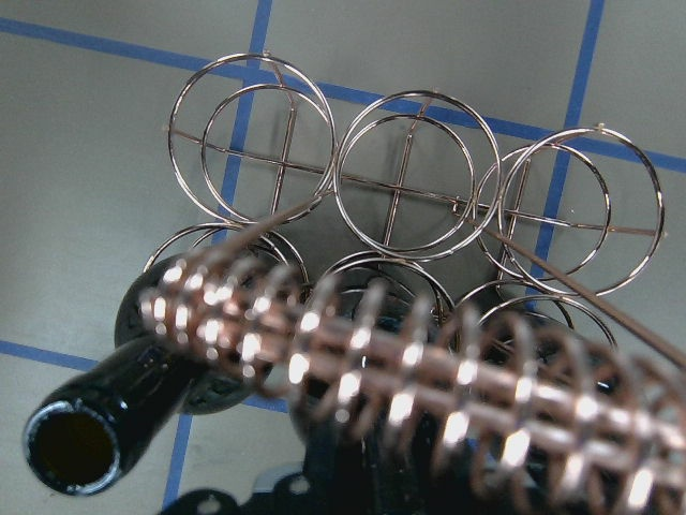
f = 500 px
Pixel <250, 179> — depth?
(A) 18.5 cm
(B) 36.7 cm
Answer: B
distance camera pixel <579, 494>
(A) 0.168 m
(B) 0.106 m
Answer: B
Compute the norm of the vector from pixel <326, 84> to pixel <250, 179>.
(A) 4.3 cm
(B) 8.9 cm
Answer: B
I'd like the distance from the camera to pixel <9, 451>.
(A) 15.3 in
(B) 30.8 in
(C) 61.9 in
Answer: A
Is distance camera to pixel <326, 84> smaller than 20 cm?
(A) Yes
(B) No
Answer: B
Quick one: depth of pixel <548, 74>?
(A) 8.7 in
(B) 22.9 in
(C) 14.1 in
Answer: C
